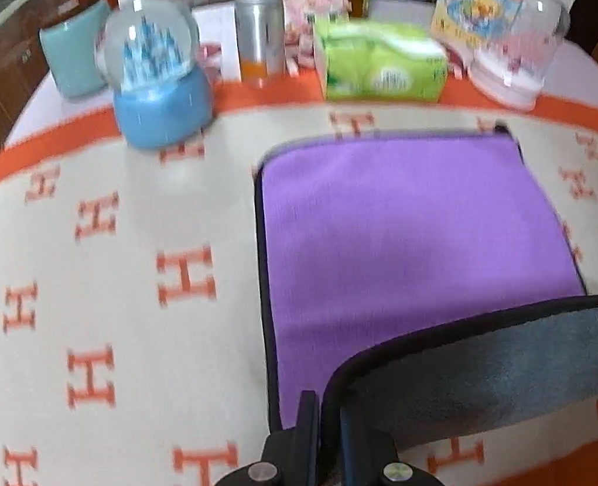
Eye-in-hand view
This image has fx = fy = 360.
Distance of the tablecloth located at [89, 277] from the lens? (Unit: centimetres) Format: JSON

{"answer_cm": 27.4}

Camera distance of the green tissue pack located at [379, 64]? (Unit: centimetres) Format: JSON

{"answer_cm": 33.8}

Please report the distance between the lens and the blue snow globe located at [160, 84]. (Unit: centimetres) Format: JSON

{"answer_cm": 29.1}

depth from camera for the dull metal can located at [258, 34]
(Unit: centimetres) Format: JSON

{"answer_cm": 34.6}

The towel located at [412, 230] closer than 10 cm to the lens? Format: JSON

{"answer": false}

